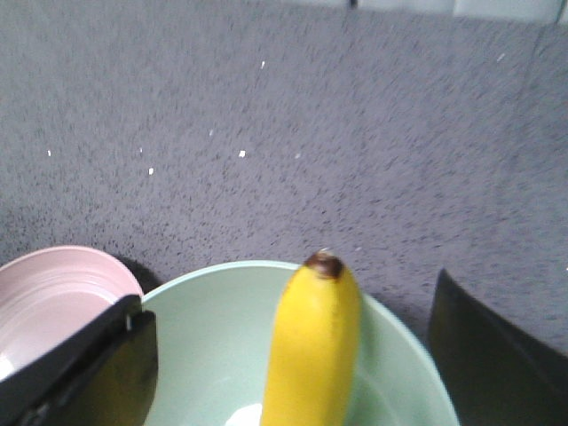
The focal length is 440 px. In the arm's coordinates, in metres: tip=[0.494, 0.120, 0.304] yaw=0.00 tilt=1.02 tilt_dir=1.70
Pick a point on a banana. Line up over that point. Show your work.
Banana: at (314, 345)
Where the gripper would land: (341, 408)
Error right in the picture ≈ -0.006 m
Error up in the picture ≈ 0.020 m
Picture right, in the arm's axes = (cos(yaw), sin(yaw)) = (cos(0.00), sin(0.00)) = (1.000, 0.000)
Picture up, in the arm's axes = (-sin(yaw), cos(yaw)) = (0.000, 1.000)
Move = error right * picture right + error up * picture up = -0.006 * (1.000, 0.000) + 0.020 * (0.000, 1.000) = (-0.006, 0.020) m
Target = tip + move = (0.494, 0.120) + (-0.006, 0.020) = (0.488, 0.140) m
Distance to move = sqrt((-0.006)^2 + 0.020^2) = 0.021 m
Lined up before the move (within 0.02 m)? 0.021 >= 0.02, so no
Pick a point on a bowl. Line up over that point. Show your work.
Bowl: at (216, 311)
Where the gripper would land: (341, 408)
Error right in the picture ≈ -0.067 m
Error up in the picture ≈ 0.057 m
Picture right, in the arm's axes = (cos(yaw), sin(yaw)) = (cos(0.00), sin(0.00)) = (1.000, 0.000)
Picture up, in the arm's axes = (-sin(yaw), cos(yaw)) = (0.000, 1.000)
Move = error right * picture right + error up * picture up = -0.067 * (1.000, 0.000) + 0.057 * (0.000, 1.000) = (-0.067, 0.057) m
Target = tip + move = (0.494, 0.120) + (-0.067, 0.057) = (0.427, 0.177) m
Distance to move = sqrt((-0.067)^2 + 0.057^2) = 0.088 m
Lined up before the move (within 0.02 m)? 0.088 >= 0.02, so no
